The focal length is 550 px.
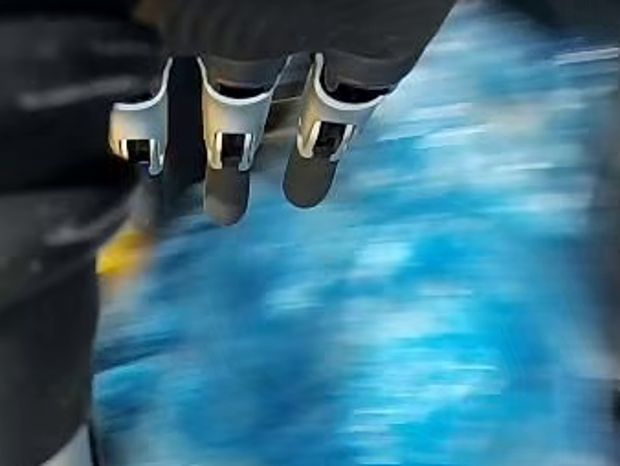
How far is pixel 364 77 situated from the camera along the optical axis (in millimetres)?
123

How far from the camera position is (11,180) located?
0.046m

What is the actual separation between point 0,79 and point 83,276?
21 millimetres

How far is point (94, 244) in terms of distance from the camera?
0.176 feet

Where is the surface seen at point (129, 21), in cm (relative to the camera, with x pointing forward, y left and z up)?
(5.5, 1.8, 2.2)

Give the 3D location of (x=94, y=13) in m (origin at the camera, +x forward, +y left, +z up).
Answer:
(0.050, 0.020, 0.021)

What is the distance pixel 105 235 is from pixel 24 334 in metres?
0.013

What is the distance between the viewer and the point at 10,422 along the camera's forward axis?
0.169 ft

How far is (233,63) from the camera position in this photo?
0.111 metres

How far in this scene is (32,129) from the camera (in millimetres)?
46

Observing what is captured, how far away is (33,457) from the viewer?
0.055 metres

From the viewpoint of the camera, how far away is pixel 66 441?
0.059m

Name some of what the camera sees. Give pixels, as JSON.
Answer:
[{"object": "liner", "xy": [409, 338]}]
